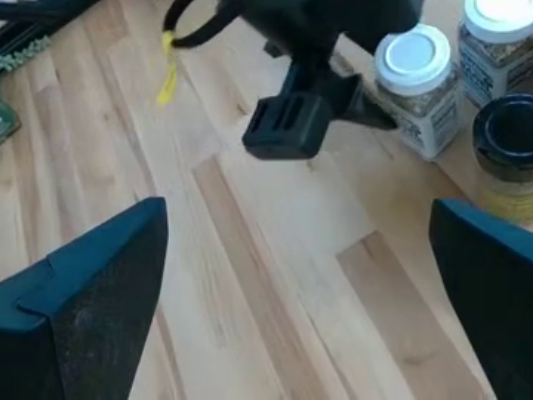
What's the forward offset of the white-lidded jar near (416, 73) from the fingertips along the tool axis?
18.2 centimetres.
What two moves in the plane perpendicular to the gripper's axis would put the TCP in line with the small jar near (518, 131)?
Right: 12.5 centimetres, then down: 2.9 centimetres.
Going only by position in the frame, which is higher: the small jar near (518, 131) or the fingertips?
The small jar near (518, 131).
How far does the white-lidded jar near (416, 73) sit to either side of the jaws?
Right: 8.4 centimetres.
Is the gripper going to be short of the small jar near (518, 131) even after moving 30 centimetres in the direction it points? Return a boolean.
False
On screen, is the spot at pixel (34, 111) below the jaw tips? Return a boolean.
False.
